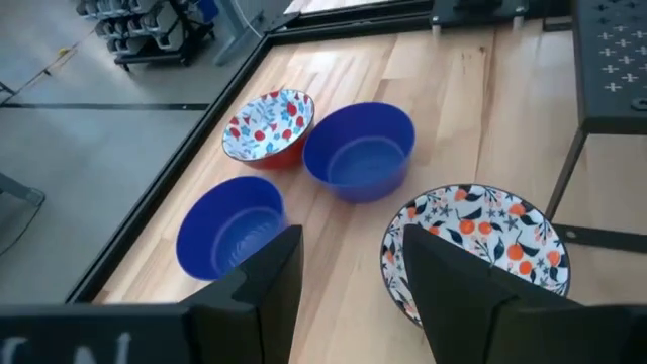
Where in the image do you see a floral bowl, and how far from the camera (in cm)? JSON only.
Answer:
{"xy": [475, 238], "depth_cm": 27.2}

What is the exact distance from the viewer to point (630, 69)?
179mm

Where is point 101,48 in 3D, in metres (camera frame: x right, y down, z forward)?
(-2.575, -1.575, 3.710)

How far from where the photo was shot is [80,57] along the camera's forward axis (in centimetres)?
375.6

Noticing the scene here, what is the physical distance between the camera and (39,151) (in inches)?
104.91

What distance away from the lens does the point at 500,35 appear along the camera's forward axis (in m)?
0.44

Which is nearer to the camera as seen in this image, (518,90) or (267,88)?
(518,90)

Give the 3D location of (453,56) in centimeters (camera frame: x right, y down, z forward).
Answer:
(17.5, -17.8, 44.8)

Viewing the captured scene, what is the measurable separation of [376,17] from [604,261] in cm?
47.9

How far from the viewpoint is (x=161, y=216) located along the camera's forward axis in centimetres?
43.5

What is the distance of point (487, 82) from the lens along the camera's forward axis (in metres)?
0.40

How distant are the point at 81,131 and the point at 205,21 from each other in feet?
4.59

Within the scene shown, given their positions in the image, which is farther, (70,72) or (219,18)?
(70,72)

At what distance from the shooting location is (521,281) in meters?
0.07

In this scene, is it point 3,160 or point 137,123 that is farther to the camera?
point 3,160

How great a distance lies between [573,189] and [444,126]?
141 millimetres

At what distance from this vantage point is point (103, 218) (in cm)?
188.8

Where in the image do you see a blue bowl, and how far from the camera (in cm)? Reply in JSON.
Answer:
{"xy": [360, 150], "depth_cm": 39.2}

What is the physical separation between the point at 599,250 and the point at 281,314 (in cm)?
28.7
